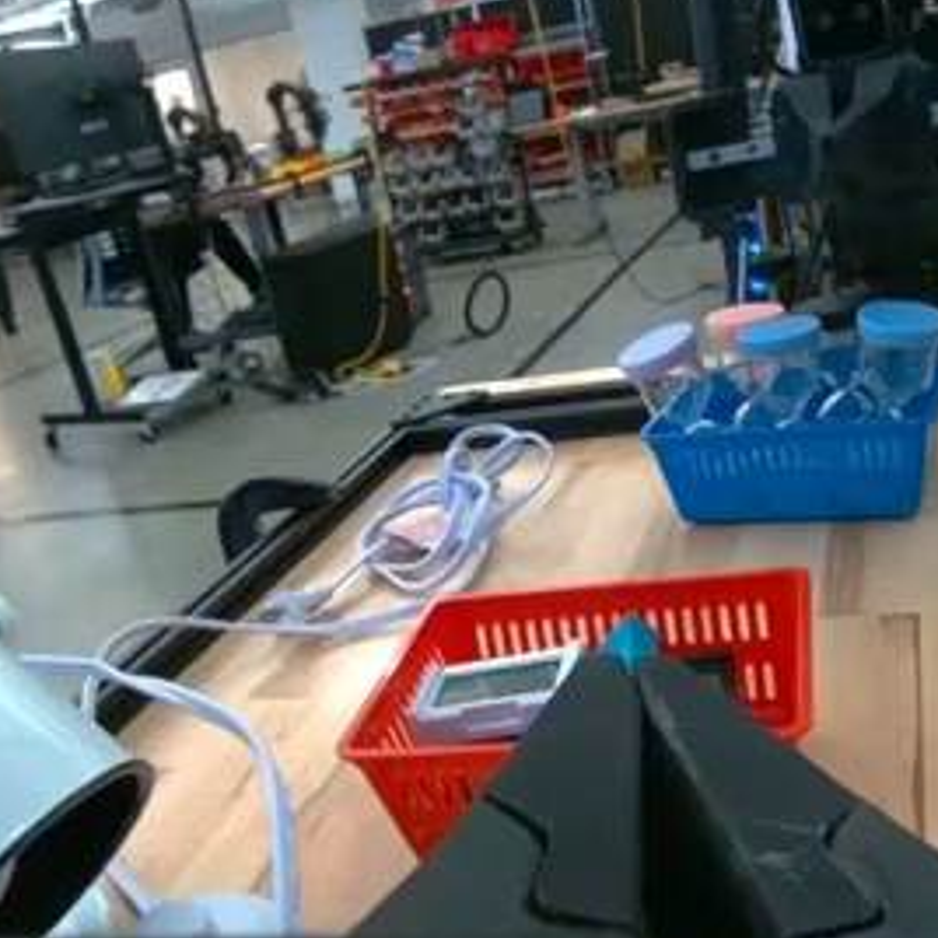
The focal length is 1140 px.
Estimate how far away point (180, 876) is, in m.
0.423
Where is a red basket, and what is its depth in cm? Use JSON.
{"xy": [743, 614], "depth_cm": 43.7}
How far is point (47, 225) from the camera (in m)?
3.707
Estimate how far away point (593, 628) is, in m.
0.445
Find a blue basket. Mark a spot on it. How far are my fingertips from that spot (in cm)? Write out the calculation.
Where the fingertips would meet: pixel (643, 702), depth ≈ 11.0 cm
Blue basket: pixel (834, 470), depth ≈ 58.4 cm
Forward = object depth - fingertip depth = 58.4 - 11.0 = 47.4 cm
Right of the fingertips ≈ 14.2 cm
Down from the fingertips ≈ -3.6 cm
Distance = √(forward² + right² + down²) = √(47.4² + 14.2² + (-3.6)²) = 49.6 cm
